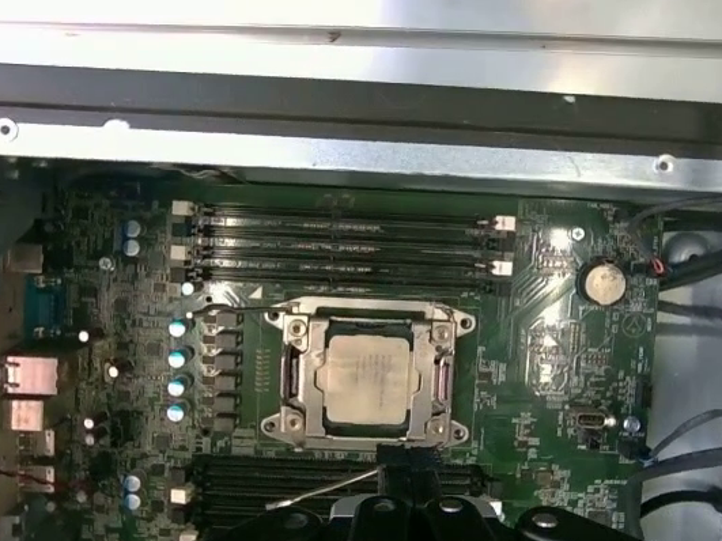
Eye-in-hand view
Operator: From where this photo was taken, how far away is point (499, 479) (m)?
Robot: It's 0.273 m away.
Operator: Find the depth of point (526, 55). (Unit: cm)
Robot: Point (526, 55) sits about 28.4 cm away.
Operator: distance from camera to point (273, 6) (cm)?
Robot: 28.4 cm from the camera.
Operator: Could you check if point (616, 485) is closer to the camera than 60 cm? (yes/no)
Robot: yes
